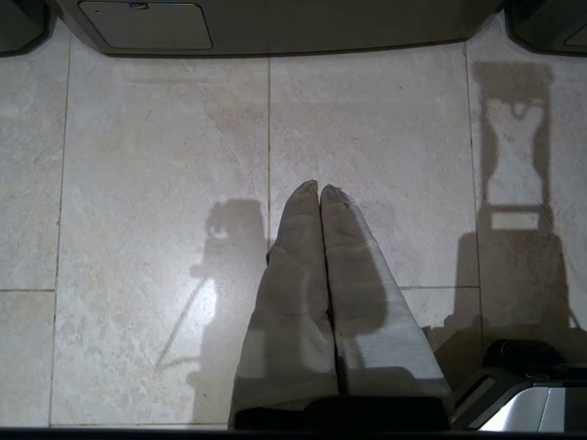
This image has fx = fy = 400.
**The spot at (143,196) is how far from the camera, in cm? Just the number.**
63.7

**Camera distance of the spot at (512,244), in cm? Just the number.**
64.9

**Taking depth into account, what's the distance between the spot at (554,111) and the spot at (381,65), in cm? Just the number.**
29.8

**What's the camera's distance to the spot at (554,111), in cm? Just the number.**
67.7

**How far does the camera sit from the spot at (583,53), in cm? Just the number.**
67.2

